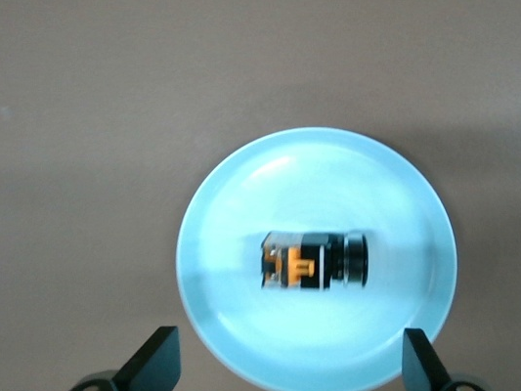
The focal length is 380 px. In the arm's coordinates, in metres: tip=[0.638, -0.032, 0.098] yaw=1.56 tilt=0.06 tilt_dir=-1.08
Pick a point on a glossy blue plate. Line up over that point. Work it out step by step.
Glossy blue plate: at (306, 343)
Going straight down, the gripper lands at: (303, 294)
Error right in the image ≈ -0.002 m
Error up in the image ≈ -0.048 m
Image right, in the arm's axes = (cos(yaw), sin(yaw)) = (cos(1.56), sin(1.56)) = (0.011, 1.000)
Image up, in the arm's axes = (-sin(yaw), cos(yaw)) = (-1.000, 0.011)
Move = error right × image right + error up × image up = -0.002 × (0.011, 1.000) + (-0.048) × (-1.000, 0.011) = (0.048, -0.003) m
Target = tip + move = (0.638, -0.032) + (0.048, -0.003) = (0.686, -0.035) m
Distance to move = √(0.048² + (-0.003)²) = 0.048 m
Lined up before the move (within 0.02 m)? 0.048 ≥ 0.02, so no
